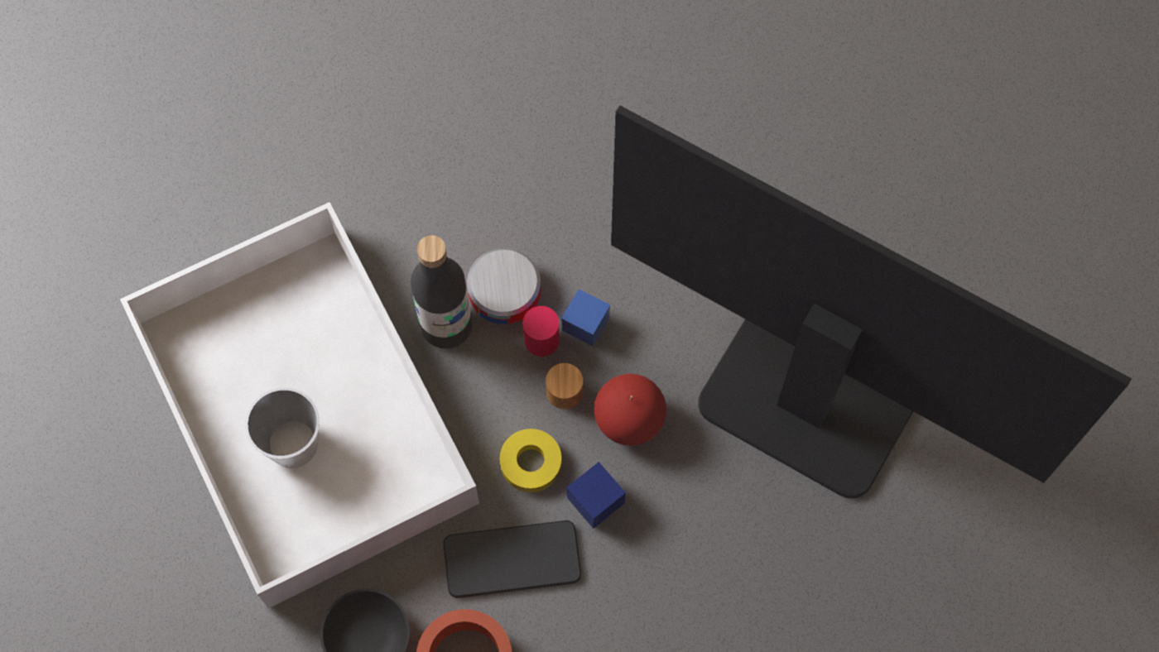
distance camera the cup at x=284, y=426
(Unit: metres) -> 2.14 m
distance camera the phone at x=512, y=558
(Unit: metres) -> 2.08 m
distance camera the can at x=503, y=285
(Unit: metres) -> 2.17 m
